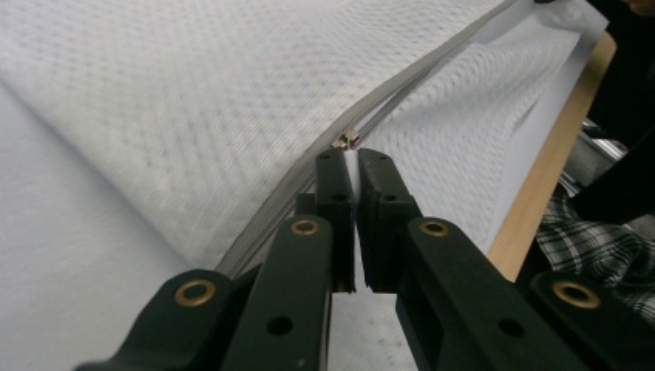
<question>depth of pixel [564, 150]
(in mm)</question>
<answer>Around 282 mm.</answer>
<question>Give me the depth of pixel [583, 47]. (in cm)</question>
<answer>Pixel [583, 47] sits about 35.8 cm away.</answer>
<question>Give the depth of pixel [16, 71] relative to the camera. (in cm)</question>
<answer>Around 13.8 cm.</answer>
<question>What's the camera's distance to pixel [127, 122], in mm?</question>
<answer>That's 130 mm.</answer>
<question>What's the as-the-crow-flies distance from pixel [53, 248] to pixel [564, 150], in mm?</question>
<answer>Around 346 mm, point to point.</answer>
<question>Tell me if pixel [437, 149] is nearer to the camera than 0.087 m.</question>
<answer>no</answer>
